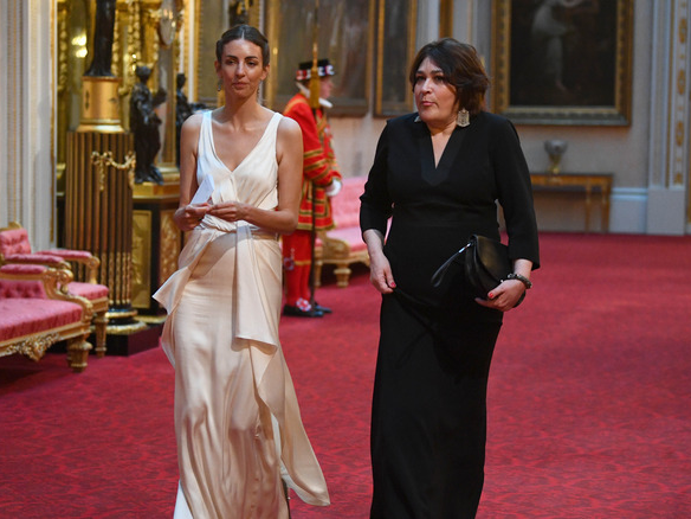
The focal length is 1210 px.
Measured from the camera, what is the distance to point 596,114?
19.1m

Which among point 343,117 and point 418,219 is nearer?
point 418,219

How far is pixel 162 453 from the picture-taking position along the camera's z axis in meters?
5.60

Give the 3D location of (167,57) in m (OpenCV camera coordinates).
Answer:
(-1.38, -1.57, 9.37)

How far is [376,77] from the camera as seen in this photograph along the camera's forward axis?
16226 mm

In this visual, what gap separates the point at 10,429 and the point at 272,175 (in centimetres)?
269

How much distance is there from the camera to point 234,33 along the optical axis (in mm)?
3889

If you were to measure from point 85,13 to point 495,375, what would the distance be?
12.8 feet

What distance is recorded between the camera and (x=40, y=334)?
6957 mm

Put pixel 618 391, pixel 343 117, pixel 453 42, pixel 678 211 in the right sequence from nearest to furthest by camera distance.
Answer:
1. pixel 453 42
2. pixel 618 391
3. pixel 343 117
4. pixel 678 211

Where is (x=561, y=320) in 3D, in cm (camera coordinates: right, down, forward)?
(180, 51, 1019)

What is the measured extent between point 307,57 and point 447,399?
10178 mm

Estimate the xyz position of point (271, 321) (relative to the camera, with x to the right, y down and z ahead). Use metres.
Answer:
(-0.25, 0.21, 4.01)

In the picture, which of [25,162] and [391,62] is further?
[391,62]

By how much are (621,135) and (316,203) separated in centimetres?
969

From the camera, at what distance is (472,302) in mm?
3740

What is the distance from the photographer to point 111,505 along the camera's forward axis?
15.6 feet

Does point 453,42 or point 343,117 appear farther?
point 343,117

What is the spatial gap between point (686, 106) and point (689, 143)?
0.58 m

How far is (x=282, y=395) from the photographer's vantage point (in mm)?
4042

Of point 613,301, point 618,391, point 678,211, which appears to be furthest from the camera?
point 678,211

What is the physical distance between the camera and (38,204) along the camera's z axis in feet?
27.8

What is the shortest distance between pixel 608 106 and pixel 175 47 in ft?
36.1
